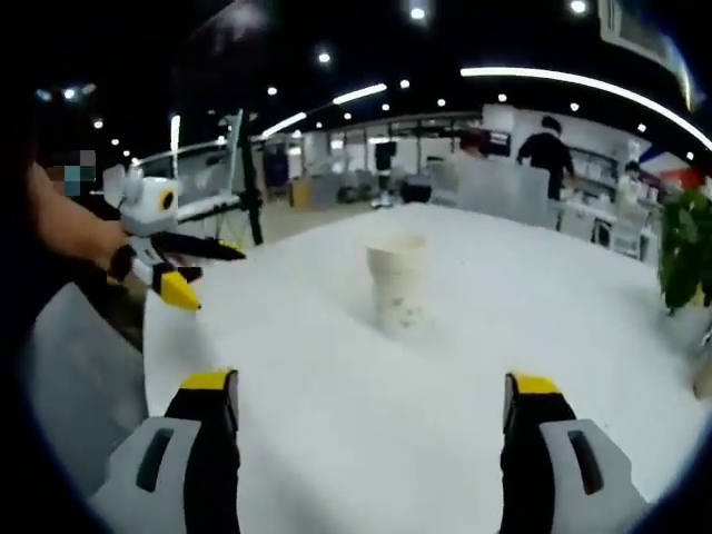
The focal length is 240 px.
Could you check which is nearer to the camera, the spot at 395,464 or the spot at 318,211?
spot at 395,464
Say which is more distant from the camera: the spot at 399,337 or the spot at 444,189.
spot at 444,189
Who's farther from the camera here, the spot at 510,294 or the spot at 403,288?
spot at 510,294
